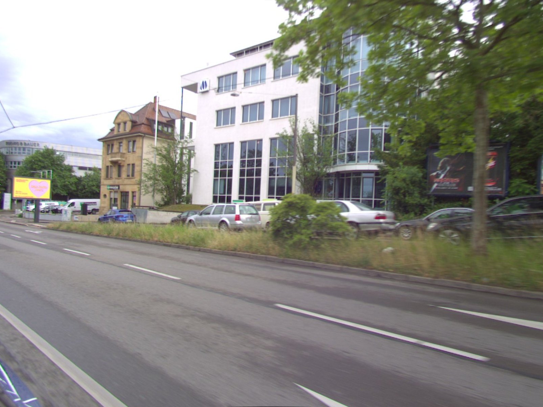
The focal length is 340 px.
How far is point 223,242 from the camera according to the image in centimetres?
1308

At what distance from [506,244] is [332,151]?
16454 millimetres

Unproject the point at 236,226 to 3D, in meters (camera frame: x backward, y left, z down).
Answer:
(-14.59, 1.51, 0.96)

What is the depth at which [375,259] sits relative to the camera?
8534 mm

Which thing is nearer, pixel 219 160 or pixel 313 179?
pixel 313 179

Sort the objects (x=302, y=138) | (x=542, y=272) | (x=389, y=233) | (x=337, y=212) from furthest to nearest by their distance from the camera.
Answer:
(x=302, y=138) → (x=337, y=212) → (x=389, y=233) → (x=542, y=272)

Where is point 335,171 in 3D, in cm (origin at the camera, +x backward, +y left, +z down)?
(-2718, -516, -248)

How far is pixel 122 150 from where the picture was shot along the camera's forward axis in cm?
4688

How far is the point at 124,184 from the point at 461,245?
4586 cm

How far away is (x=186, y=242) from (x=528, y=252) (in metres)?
11.5

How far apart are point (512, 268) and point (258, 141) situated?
86.0 feet

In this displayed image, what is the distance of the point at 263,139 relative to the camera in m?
30.9

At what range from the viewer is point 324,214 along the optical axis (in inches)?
392

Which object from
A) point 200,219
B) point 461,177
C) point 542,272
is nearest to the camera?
point 542,272

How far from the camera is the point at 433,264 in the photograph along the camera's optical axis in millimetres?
7727

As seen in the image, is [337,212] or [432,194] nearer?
[337,212]

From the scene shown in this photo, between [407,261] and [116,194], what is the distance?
4703 cm

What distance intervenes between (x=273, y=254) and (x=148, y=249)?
6.67 meters

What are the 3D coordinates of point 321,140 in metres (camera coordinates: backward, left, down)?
(-25.63, -3.82, -4.63)

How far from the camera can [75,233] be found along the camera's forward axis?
23.6 meters

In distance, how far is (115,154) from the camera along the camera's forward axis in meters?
47.9

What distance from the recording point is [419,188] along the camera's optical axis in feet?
61.9

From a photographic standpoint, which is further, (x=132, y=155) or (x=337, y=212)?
(x=132, y=155)
